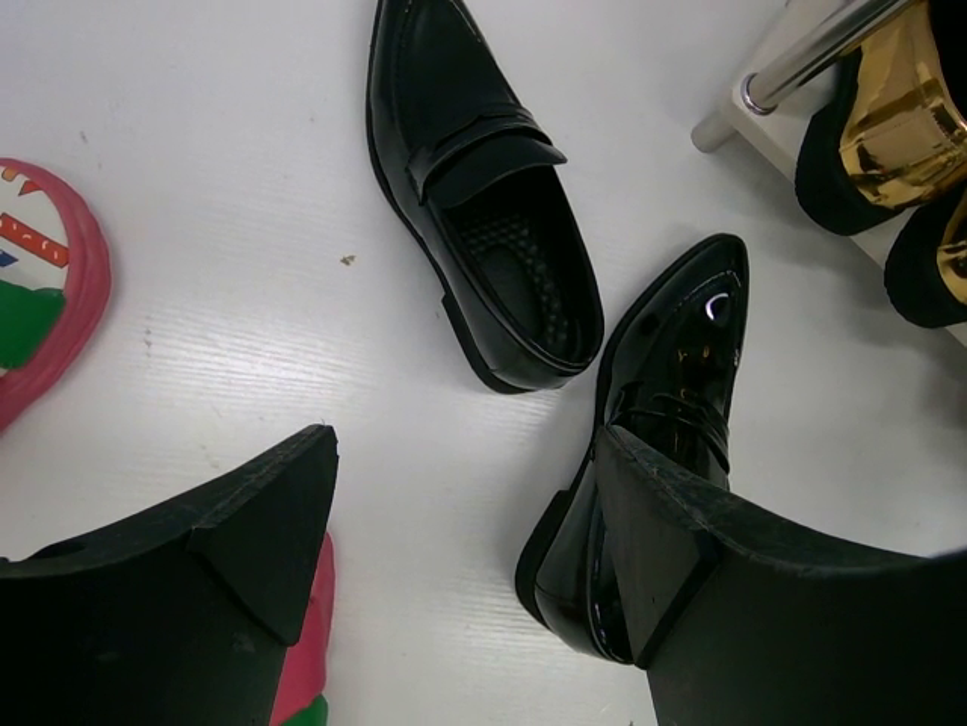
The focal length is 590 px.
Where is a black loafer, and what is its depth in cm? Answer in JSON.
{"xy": [464, 162], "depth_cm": 33.7}
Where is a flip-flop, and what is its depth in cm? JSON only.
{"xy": [55, 268], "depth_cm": 32.5}
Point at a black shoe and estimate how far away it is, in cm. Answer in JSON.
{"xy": [670, 363], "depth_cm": 38.6}
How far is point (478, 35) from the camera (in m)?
0.382
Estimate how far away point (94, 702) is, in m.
0.062
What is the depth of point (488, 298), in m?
0.331
